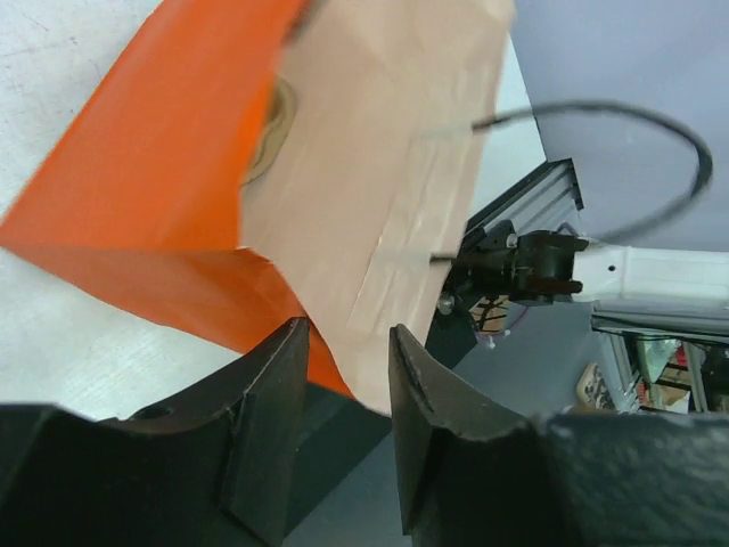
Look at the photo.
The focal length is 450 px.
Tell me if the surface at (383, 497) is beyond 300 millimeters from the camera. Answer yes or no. Yes.
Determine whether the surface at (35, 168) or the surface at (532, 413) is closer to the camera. The surface at (35, 168) is nearer the lens.
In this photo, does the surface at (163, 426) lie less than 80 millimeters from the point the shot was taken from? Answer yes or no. Yes.
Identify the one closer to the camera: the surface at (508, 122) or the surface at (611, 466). The surface at (611, 466) is in front.
